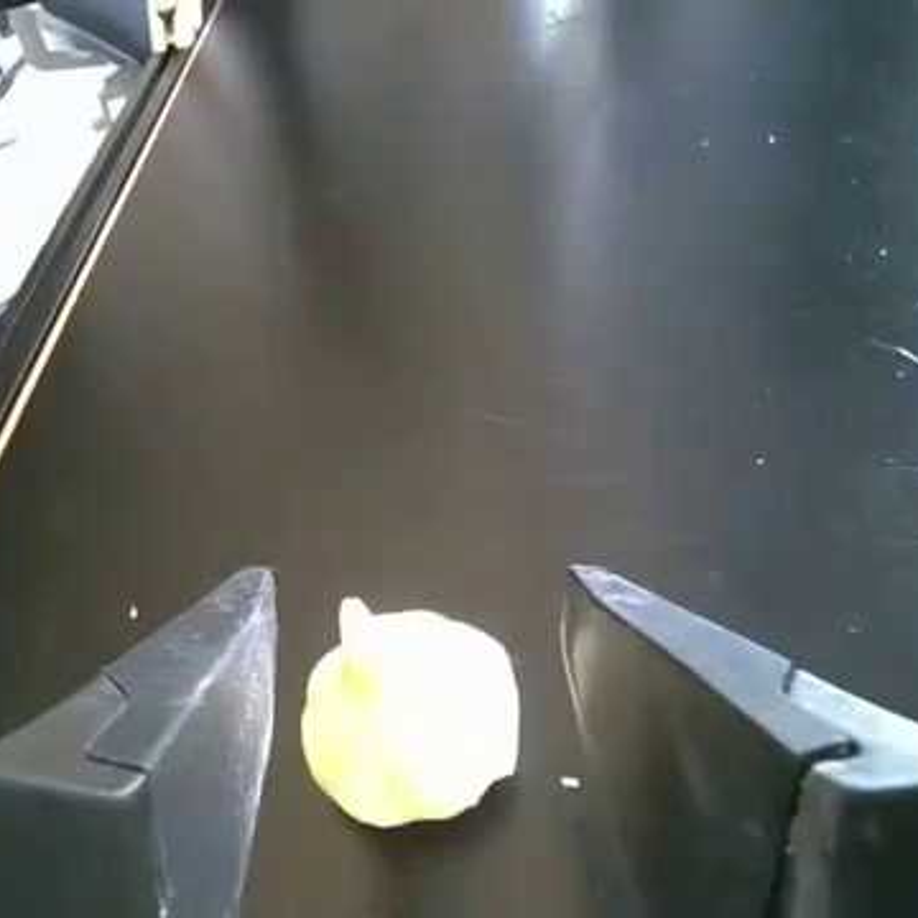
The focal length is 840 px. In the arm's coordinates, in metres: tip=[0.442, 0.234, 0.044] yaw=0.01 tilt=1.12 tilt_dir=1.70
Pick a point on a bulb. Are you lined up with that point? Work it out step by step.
Bulb: pixel (409, 710)
Where the gripper would land if lowered straight down: (482, 730)
Gap right in the image ≈ -0.012 m
Gap up in the image ≈ 0.003 m
Image right, in the arm's axes = (cos(yaw), sin(yaw)) = (cos(0.01), sin(0.01)) = (1.000, 0.010)
Image up, in the arm's axes = (-sin(yaw), cos(yaw)) = (-0.010, 1.000)
Move = gap right × image right + gap up × image up = -0.012 × (1.000, 0.010) + 0.003 × (-0.010, 1.000) = (-0.012, 0.003) m
New position = tip + move = (0.442, 0.234) + (-0.012, 0.003) = (0.430, 0.237) m
Distance to move = √((-0.012)² + 0.003²) = 0.012 m
Lined up (within 0.02 m)? 0.012 < 0.02, so yes
